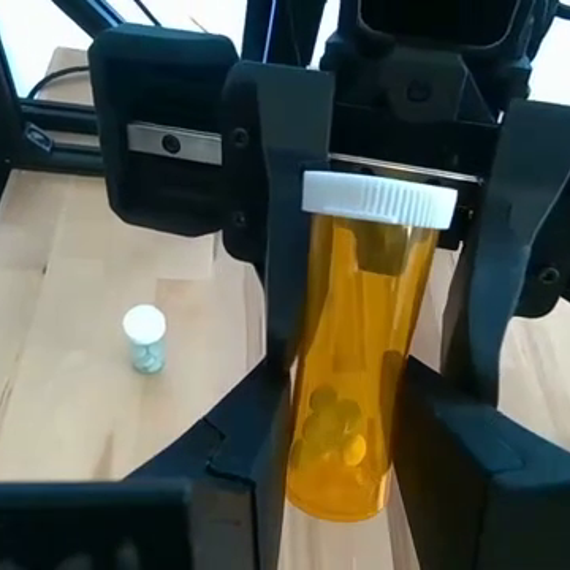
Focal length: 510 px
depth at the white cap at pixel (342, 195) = 88 mm
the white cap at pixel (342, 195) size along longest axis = 27 mm
